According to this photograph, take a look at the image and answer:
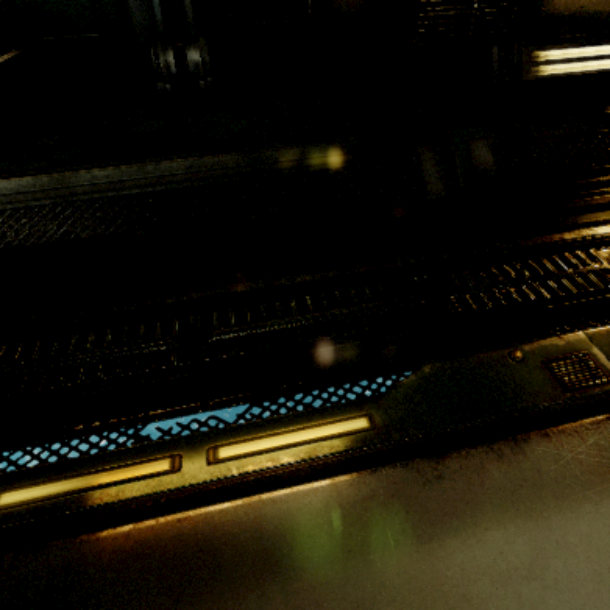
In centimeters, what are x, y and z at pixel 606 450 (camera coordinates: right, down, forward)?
(116, 54, 194)

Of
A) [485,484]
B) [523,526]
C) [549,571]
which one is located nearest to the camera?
[549,571]

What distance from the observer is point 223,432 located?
207 centimetres

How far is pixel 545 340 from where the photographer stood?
231 cm

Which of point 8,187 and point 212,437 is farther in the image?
point 8,187

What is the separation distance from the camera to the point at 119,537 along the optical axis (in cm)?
185

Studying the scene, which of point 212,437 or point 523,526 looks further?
point 212,437

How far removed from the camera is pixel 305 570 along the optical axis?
1722mm

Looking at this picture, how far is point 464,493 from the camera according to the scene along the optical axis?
6.10 feet

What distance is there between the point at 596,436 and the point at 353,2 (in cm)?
404

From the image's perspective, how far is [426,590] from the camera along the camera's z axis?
5.41 feet

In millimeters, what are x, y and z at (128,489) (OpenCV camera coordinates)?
(-621, 636, 1927)

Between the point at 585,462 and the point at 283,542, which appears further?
the point at 585,462

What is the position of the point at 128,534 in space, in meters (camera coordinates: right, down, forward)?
(-0.59, 0.76, 1.85)

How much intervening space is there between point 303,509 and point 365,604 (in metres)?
0.35

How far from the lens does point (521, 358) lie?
2243 mm

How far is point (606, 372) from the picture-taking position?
215cm

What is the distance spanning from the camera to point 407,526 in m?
1.79

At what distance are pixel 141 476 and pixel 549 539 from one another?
4.71ft

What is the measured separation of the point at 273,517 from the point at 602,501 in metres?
1.15

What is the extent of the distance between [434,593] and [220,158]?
2.54 meters

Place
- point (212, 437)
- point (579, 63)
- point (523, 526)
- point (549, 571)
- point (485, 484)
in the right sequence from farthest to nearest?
point (579, 63), point (212, 437), point (485, 484), point (523, 526), point (549, 571)

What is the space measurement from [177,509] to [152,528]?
94 mm
